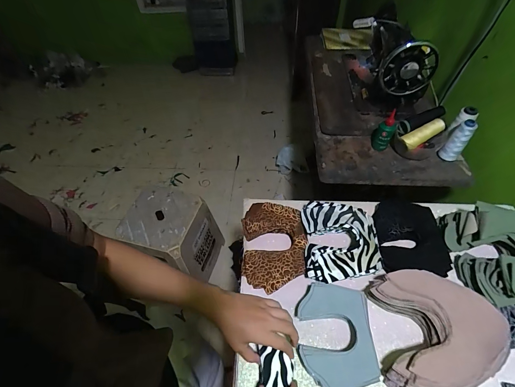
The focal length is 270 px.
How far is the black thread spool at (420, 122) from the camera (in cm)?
70.2
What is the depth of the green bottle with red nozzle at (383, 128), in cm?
71.8
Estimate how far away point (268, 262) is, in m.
0.544
